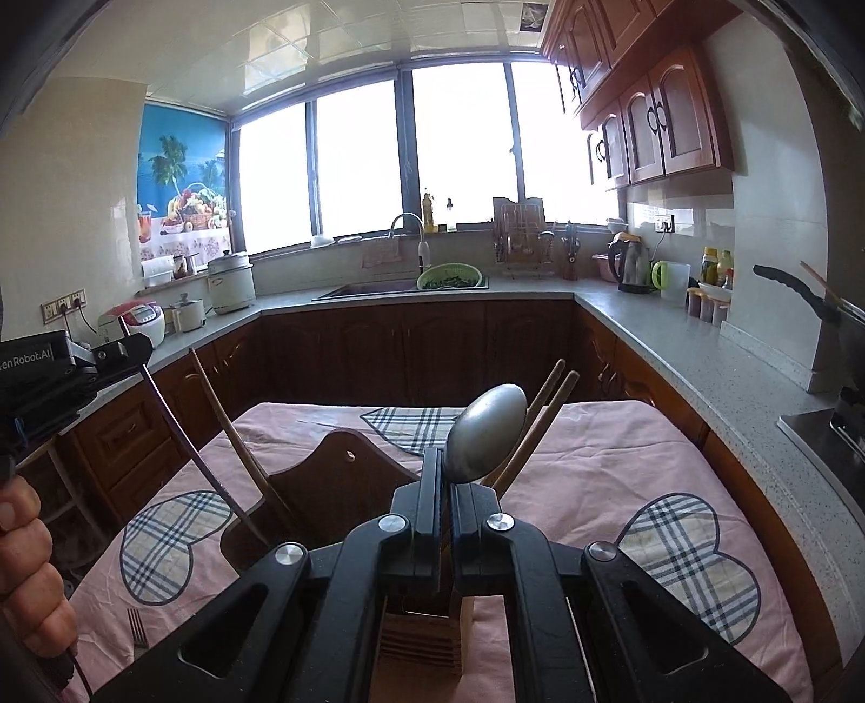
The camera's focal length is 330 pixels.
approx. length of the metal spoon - 3.6 cm
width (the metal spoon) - 2.0 cm
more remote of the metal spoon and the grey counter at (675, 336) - the grey counter
